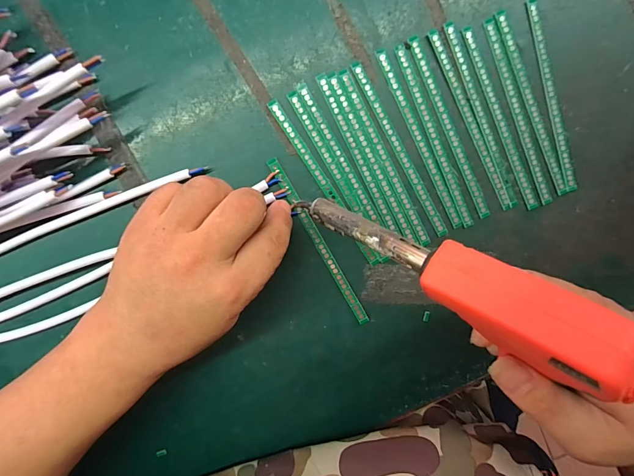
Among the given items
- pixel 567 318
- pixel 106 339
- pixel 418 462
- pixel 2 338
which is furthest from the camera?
pixel 2 338

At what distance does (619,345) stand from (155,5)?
30.7 centimetres

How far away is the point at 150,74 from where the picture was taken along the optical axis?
24.2cm

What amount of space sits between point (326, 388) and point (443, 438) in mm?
87

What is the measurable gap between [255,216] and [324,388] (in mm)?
153

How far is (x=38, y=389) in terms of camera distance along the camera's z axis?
0.644 ft

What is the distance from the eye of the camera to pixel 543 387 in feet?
0.575

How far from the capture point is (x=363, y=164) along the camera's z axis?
25.1cm

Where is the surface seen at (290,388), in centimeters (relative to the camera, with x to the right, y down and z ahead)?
(-2.0, 11.3, 26.9)

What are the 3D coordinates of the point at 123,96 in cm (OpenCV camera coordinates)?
(-13.1, -9.6, 24.2)

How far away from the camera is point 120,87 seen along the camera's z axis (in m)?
0.241

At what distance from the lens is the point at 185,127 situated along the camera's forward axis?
244 mm

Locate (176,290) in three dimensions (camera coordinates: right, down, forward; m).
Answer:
(-0.073, 0.027, 0.184)

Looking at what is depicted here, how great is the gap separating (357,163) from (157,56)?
0.153m

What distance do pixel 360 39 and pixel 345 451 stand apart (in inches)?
11.19

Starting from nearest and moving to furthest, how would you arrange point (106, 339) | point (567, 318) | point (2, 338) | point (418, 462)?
point (567, 318) < point (106, 339) < point (418, 462) < point (2, 338)

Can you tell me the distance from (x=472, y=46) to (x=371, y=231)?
0.159 meters

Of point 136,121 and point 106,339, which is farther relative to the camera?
point 136,121

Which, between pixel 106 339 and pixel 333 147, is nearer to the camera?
pixel 106 339

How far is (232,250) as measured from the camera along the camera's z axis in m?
0.191

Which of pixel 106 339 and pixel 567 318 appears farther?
pixel 106 339

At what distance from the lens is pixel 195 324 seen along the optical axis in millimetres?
192

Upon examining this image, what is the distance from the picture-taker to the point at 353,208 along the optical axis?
0.255m
